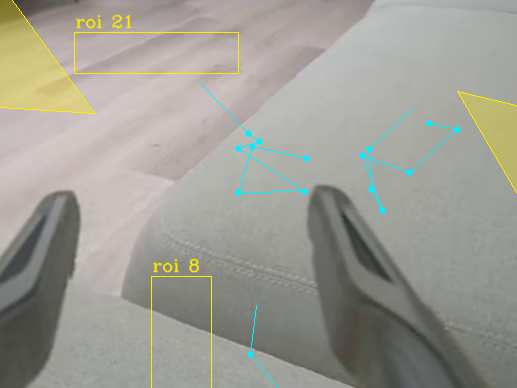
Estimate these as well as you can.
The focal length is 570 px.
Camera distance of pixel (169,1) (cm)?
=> 304.9 cm
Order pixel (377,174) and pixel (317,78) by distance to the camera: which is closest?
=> Pixel (377,174)
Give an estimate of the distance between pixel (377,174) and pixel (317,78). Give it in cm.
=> 34.1 cm
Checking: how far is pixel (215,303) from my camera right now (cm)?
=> 53.2 cm
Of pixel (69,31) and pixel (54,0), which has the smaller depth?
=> Pixel (69,31)
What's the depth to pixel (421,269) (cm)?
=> 50.3 cm
